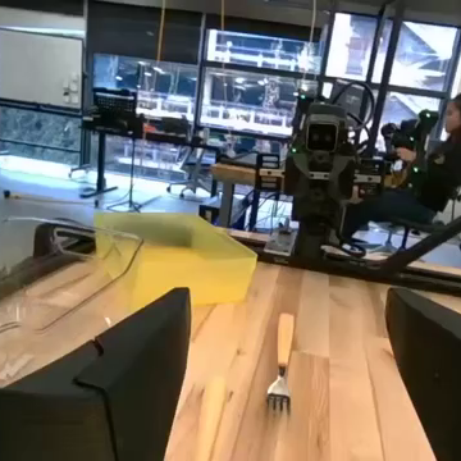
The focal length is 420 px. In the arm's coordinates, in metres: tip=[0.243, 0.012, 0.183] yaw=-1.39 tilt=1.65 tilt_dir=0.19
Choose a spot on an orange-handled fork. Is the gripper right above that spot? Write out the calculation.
Orange-handled fork: pixel (281, 365)
Going straight down, the gripper lands: below the image
Offset right in the image: about 0.051 m
Offset up in the image: about 0.290 m
Image right, in the arm's axes = (cos(yaw), sin(yaw)) = (cos(-1.39), sin(-1.39)) = (0.180, -0.984)
Image up, in the arm's axes = (-sin(yaw), cos(yaw)) = (0.984, 0.180)
Move = offset right * image right + offset up * image up = 0.051 * (0.180, -0.984) + 0.290 * (0.984, 0.180) = (0.295, 0.002) m
Target = tip + move = (0.243, 0.012) + (0.295, 0.002) = (0.538, 0.014) m
Length of the move = sqrt(0.295^2 + 0.002^2) = 0.295 m
Lined up (within 0.02 m)? 0.295 >= 0.02, so no
